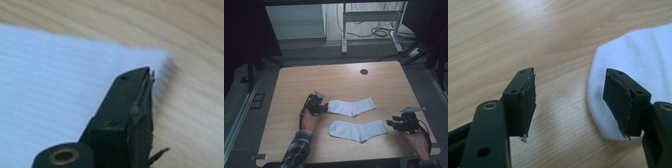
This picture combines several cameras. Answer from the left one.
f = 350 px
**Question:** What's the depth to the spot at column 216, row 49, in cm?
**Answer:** approximately 14.6cm

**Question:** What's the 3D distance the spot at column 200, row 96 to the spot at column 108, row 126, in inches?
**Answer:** approximately 2.9in

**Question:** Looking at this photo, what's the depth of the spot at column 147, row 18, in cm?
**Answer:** approximately 16.6cm

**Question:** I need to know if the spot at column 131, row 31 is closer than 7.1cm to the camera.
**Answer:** nope

